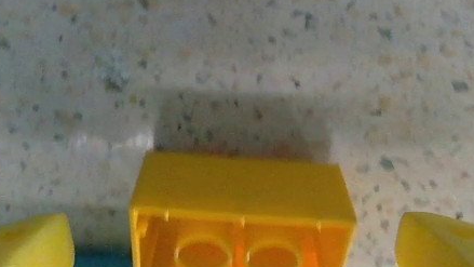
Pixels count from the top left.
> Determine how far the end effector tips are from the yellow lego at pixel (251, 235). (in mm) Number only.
4
